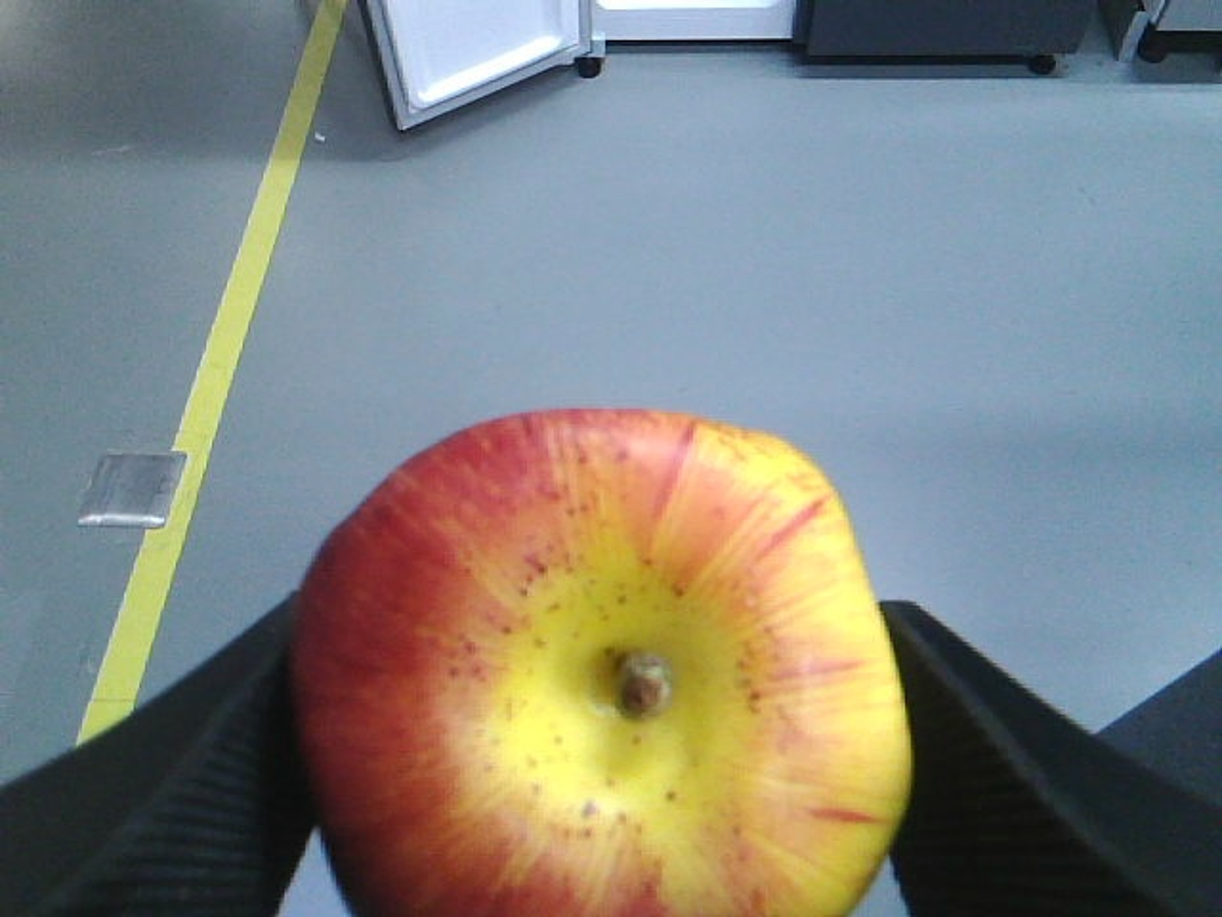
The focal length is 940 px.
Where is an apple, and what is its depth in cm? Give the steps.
Location: (596, 682)
Endpoints: (291, 662), (892, 662)
Size in pixels = 892 - 291 = 601 px
Actual size: about 6.6 cm
Distance = focal length * actual size / size in pixels = 940 * 6.6 / 601 = 10.3 cm
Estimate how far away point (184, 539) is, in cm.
123.0
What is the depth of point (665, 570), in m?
0.104
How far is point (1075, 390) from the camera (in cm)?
132.4
